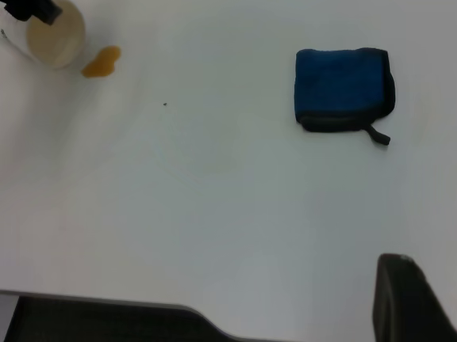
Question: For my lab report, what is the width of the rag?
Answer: 0.117 m

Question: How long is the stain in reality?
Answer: 0.058 m

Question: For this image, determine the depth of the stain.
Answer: 0.637 m

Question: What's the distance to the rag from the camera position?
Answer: 0.575 m

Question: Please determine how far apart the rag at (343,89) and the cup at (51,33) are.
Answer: 0.362 m

